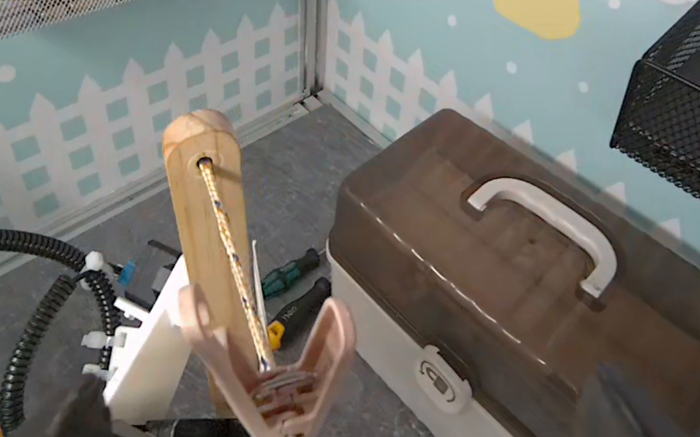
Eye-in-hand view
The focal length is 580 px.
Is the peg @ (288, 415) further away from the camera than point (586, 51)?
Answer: no
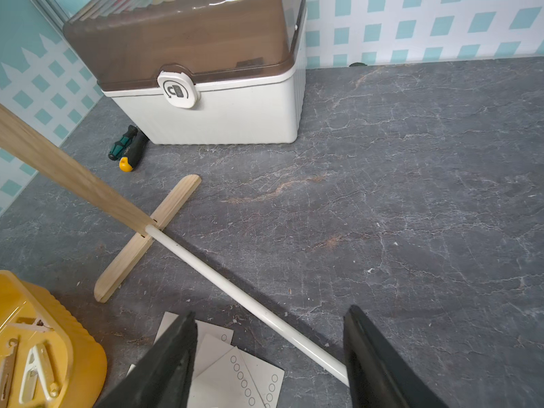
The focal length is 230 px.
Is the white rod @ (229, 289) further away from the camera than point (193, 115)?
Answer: no
